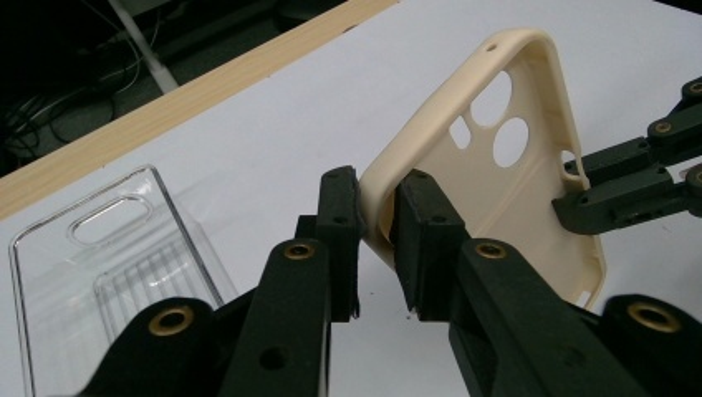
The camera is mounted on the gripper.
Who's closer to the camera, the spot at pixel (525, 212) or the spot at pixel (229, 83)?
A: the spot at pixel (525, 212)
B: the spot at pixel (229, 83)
A: the spot at pixel (525, 212)
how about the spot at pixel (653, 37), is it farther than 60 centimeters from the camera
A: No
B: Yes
A: No
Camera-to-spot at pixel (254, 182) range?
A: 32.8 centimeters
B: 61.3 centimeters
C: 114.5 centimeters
A: 32.8 centimeters
